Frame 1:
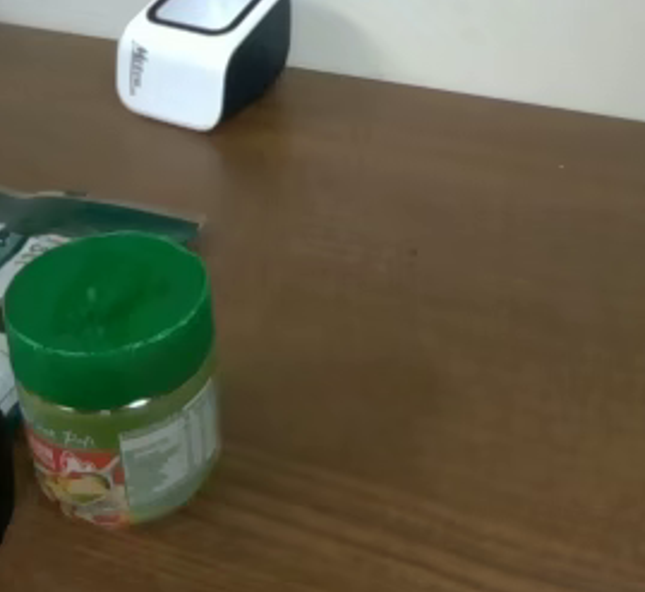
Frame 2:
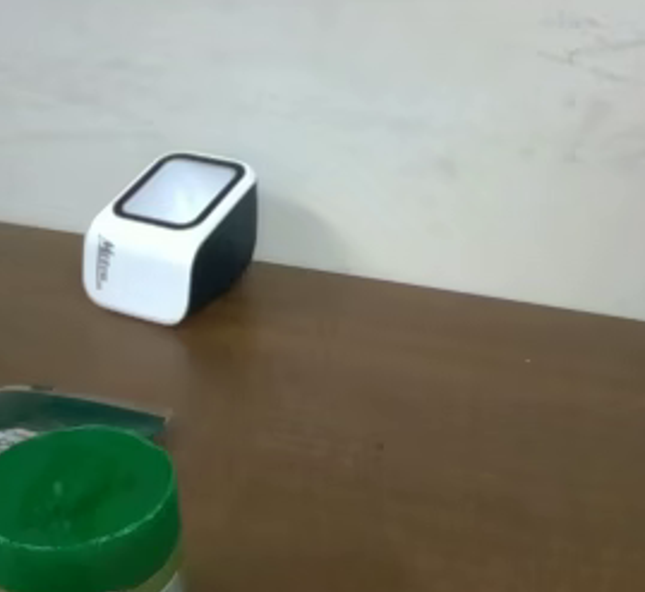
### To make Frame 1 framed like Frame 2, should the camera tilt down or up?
up

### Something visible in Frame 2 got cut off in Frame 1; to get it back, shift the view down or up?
up

